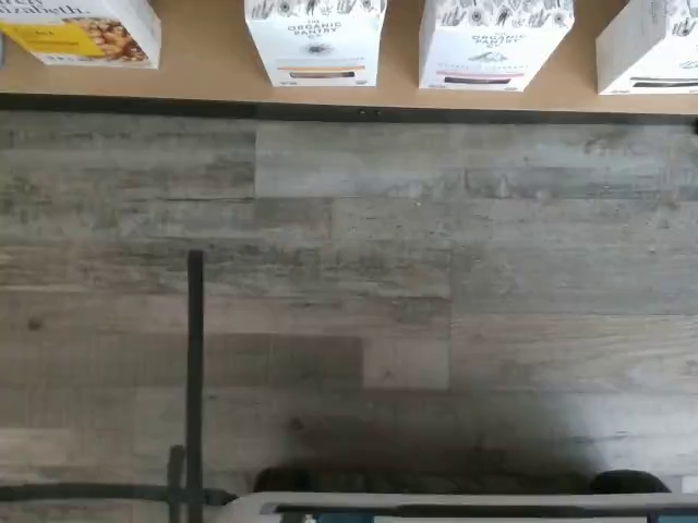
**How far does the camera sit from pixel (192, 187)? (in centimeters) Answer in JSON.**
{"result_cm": 83}

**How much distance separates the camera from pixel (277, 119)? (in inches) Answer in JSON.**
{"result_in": 33}

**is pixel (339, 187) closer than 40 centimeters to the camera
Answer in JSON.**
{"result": false}

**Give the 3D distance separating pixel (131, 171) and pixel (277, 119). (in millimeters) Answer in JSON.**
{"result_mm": 195}

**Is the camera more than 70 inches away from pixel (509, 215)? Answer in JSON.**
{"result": false}

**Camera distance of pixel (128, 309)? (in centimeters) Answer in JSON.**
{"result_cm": 82}

